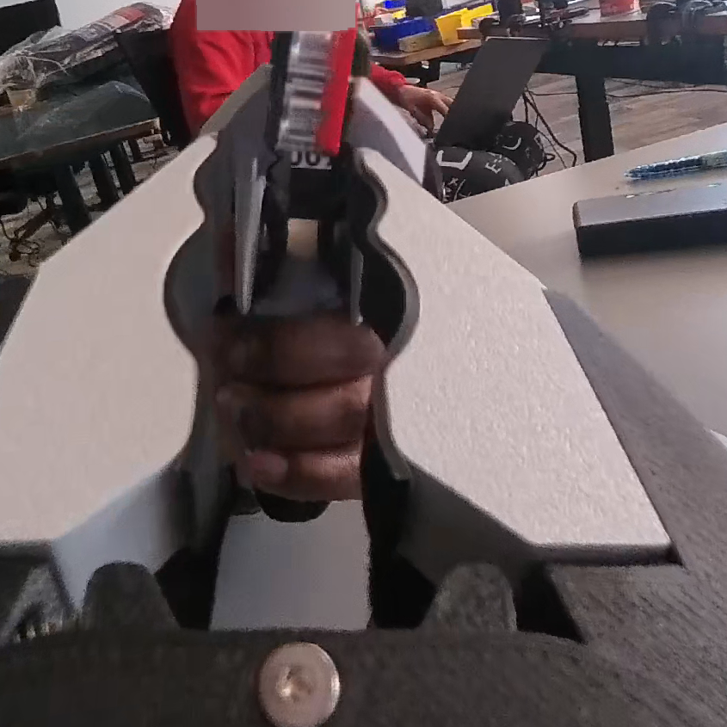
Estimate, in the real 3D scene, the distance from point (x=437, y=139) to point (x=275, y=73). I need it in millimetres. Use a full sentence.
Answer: The segment joining point (x=437, y=139) and point (x=275, y=73) has a length of 1245 millimetres.
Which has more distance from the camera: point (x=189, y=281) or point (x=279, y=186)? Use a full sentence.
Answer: In terms of distance to the camera, between point (x=279, y=186) and point (x=189, y=281) the larger belongs to point (x=279, y=186).
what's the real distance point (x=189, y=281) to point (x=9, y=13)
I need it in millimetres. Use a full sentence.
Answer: The vector from point (x=189, y=281) to point (x=9, y=13) has a length of 4436 millimetres.
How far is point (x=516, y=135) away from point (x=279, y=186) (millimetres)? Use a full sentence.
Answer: A string stretched from point (x=516, y=135) to point (x=279, y=186) would measure 1406 millimetres.
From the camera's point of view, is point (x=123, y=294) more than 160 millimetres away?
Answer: No
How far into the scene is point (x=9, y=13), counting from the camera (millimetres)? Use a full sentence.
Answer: The picture puts point (x=9, y=13) at a depth of 3485 millimetres.
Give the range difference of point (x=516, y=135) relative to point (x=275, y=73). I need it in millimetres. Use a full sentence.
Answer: The front-to-back separation from point (x=275, y=73) back to point (x=516, y=135) is 1354 millimetres.
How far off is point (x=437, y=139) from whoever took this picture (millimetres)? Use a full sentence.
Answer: The camera sees point (x=437, y=139) at a depth of 1308 millimetres.
